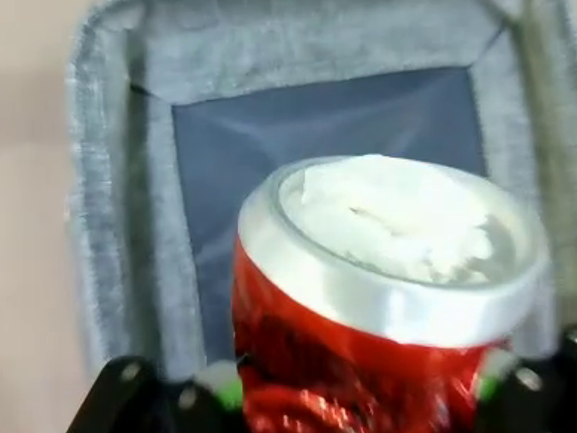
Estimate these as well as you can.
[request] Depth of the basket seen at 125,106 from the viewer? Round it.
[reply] 0.23 meters
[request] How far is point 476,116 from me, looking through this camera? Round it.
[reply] 0.27 meters
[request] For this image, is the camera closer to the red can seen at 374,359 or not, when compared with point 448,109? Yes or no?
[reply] yes
